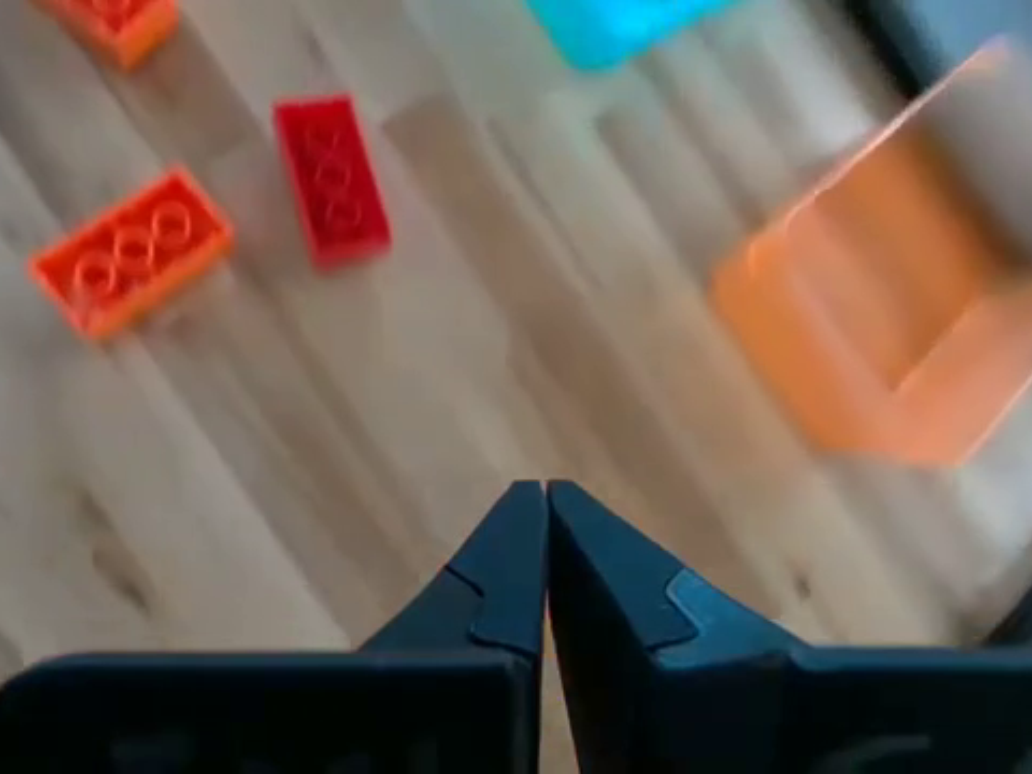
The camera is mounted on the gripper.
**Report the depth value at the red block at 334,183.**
~0.279 m.

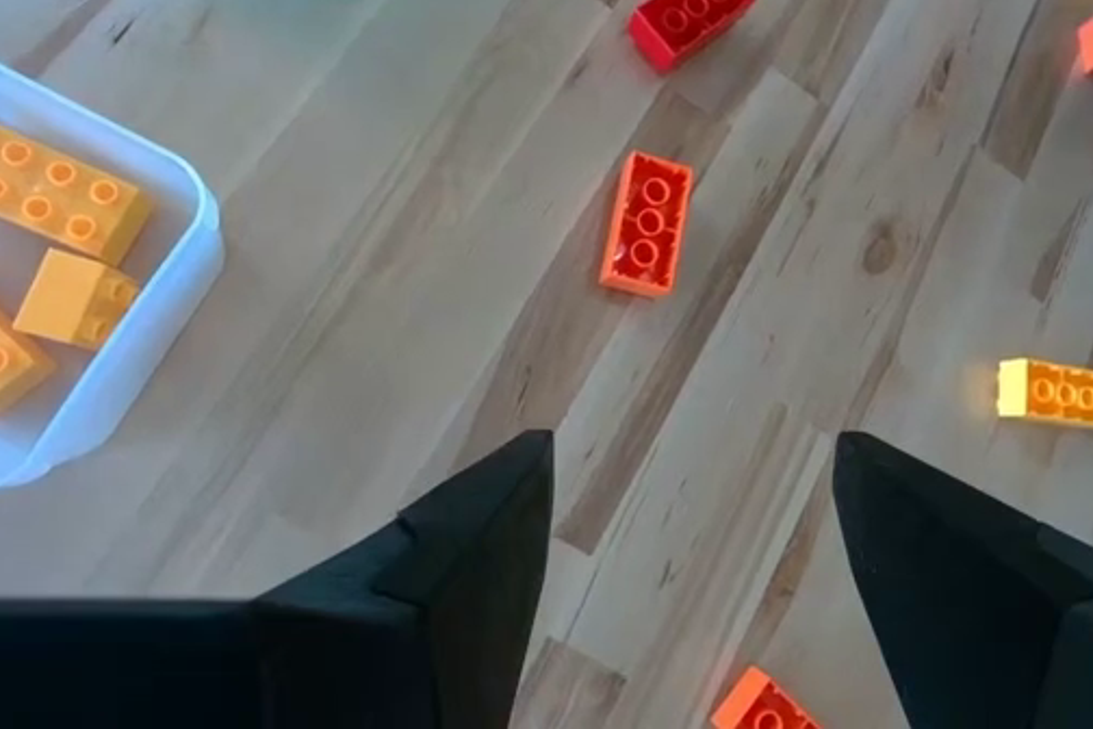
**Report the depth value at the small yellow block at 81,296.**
~0.259 m.

